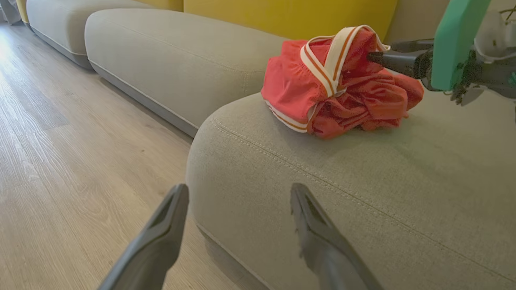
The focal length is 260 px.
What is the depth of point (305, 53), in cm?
32.5
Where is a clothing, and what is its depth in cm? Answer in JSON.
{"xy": [338, 89], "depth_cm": 31.5}
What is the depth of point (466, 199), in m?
0.295
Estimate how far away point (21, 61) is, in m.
1.558
